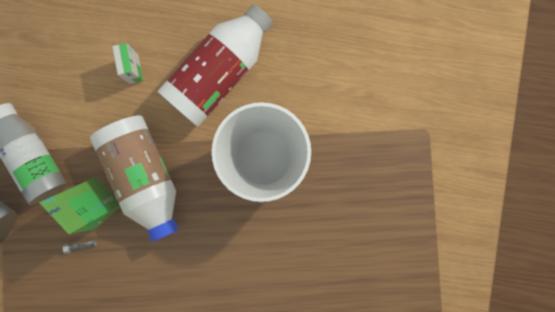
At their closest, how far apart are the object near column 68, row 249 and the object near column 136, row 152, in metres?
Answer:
0.051 metres
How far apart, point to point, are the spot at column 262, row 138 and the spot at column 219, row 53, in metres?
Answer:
0.107 metres
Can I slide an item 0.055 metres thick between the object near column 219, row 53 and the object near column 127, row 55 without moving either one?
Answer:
No
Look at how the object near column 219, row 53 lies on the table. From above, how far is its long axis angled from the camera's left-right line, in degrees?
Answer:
49 degrees
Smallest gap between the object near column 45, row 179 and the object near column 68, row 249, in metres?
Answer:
0.052 metres
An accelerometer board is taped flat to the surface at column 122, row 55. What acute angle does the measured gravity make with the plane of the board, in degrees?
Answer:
90 degrees
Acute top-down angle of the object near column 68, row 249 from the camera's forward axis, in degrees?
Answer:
80 degrees
